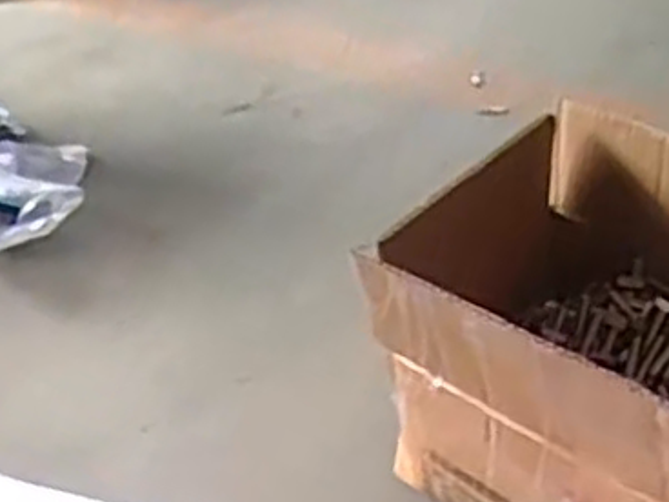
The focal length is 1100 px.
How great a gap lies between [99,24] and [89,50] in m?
0.045

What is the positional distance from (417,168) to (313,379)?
0.398m

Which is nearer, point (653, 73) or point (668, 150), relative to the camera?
point (668, 150)

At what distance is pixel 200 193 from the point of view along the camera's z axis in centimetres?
139.0

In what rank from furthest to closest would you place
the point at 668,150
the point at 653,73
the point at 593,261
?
the point at 653,73 > the point at 593,261 > the point at 668,150

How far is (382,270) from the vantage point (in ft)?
2.502

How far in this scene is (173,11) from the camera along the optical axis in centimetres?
175.7

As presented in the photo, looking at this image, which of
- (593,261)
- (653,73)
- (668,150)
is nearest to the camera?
(668,150)

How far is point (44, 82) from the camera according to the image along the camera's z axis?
1.822 meters

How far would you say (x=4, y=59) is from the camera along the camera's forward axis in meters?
1.872

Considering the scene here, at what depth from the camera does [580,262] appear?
3.193 feet

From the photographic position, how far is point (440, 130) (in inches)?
55.97

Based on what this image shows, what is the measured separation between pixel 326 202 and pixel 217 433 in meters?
0.431

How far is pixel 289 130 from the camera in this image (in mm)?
1463

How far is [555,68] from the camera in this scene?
1584 mm

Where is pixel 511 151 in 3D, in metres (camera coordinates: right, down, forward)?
(0.149, -0.083, 0.908)

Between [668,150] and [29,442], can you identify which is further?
[29,442]

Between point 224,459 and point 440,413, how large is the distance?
0.873 feet

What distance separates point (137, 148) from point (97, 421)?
0.509 meters

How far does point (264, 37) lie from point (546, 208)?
2.562 feet

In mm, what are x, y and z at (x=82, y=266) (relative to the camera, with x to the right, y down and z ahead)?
(-286, 20, 1331)

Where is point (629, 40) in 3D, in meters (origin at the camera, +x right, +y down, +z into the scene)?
(0.411, -0.292, 1.497)
